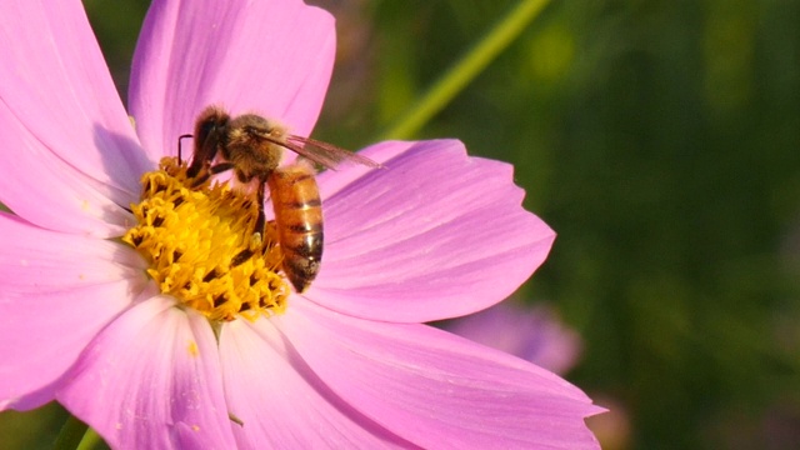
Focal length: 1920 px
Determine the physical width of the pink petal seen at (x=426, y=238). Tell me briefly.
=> The physical width of the pink petal seen at (x=426, y=238) comes out to 0.014 metres.
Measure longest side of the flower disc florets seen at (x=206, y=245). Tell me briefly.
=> The maximum extent of the flower disc florets seen at (x=206, y=245) is roughly 0.012 metres.
